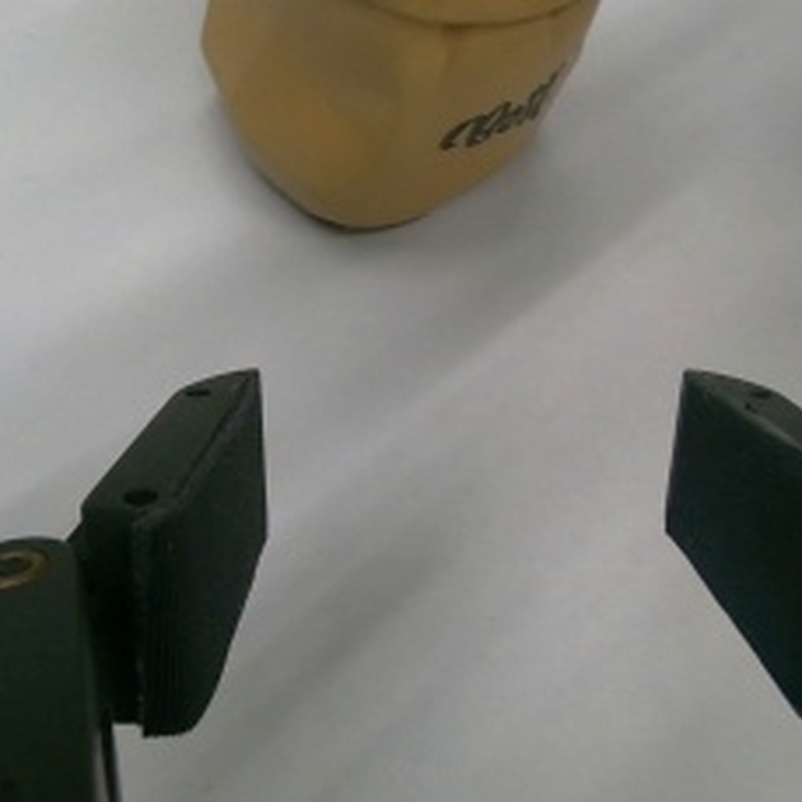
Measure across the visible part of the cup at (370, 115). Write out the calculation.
Physical size: about 6.9 cm
Endpoints: (229, 115), (544, 115)
Size in the image = 544 - 229 = 315 px
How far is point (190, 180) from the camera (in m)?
0.17
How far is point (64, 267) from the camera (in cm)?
16.2
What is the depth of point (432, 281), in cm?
17.9
